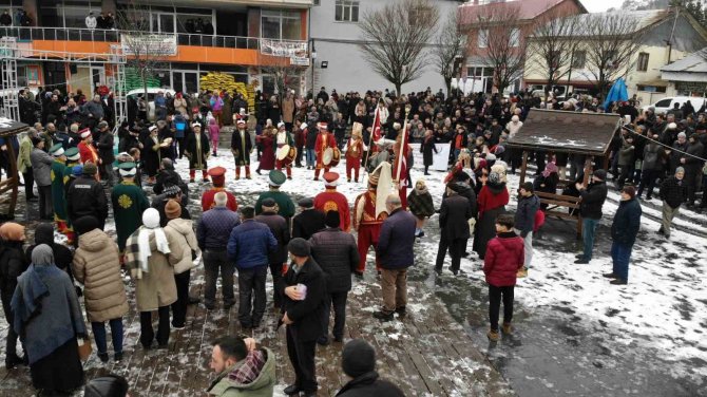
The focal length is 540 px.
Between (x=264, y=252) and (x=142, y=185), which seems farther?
(x=142, y=185)

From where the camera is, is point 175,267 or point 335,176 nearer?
point 175,267

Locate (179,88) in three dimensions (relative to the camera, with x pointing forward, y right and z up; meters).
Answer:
(32.22, -10.34, 6.57)

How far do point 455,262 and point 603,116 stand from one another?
5.58 meters

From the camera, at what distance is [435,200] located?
557 inches

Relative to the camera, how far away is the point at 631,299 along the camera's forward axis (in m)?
8.52

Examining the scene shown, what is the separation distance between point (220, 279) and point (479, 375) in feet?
14.0

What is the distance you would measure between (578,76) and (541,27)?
12069mm

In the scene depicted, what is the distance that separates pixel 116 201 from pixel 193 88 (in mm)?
25991

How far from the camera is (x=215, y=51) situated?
103 feet

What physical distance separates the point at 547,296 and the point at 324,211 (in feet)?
12.5

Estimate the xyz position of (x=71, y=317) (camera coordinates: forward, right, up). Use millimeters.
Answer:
(5156, -2692, -1132)

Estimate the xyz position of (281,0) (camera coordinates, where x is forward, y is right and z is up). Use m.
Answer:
(31.59, -4.22, 11.56)

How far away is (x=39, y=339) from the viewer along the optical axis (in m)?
5.04

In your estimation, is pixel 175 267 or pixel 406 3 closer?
pixel 175 267

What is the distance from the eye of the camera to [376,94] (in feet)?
85.4

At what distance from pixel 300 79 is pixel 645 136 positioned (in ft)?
69.0

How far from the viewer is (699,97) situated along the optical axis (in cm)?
2908

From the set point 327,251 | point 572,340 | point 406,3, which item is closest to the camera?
point 327,251

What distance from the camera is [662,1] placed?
78.7 meters

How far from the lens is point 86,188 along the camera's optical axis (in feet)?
26.6

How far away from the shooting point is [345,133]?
2258cm

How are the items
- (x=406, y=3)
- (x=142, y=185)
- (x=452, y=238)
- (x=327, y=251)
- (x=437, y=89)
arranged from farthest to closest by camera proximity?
(x=437, y=89), (x=406, y=3), (x=142, y=185), (x=452, y=238), (x=327, y=251)
